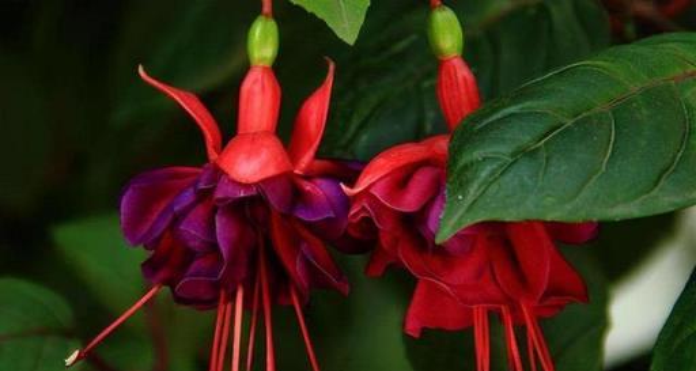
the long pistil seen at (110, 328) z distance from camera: 0.358 m
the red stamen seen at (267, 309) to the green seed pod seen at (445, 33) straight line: 0.060 m
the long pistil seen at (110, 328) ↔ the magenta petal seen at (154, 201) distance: 0.024 m
